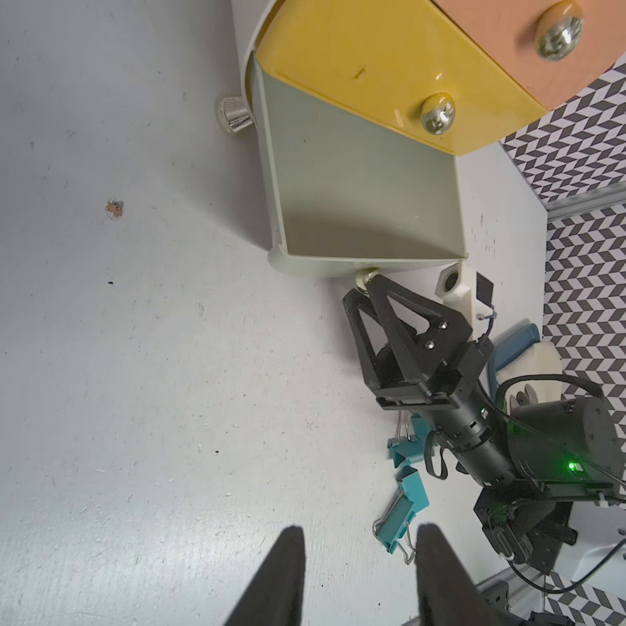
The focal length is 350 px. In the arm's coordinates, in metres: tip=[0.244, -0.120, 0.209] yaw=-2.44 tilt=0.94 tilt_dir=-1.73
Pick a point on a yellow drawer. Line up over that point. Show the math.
Yellow drawer: pixel (371, 55)
Where the gripper would land: (134, 438)
Error right in the picture ≈ 0.069 m
Error up in the picture ≈ 0.202 m
Picture right, in the arm's axes = (cos(yaw), sin(yaw)) = (cos(-2.44), sin(-2.44)) = (-0.764, -0.645)
Picture up, in the arm's axes = (-sin(yaw), cos(yaw)) = (0.645, -0.764)
Move = error right × picture right + error up × picture up = 0.069 × (-0.764, -0.645) + 0.202 × (0.645, -0.764) = (0.078, -0.199) m
New position = tip + move = (0.244, -0.120) + (0.078, -0.199) = (0.322, -0.319) m
Length of the move = √(0.078² + (-0.199)²) = 0.214 m
Already lined up (within 0.02 m)? 0.214 ≥ 0.02, so no
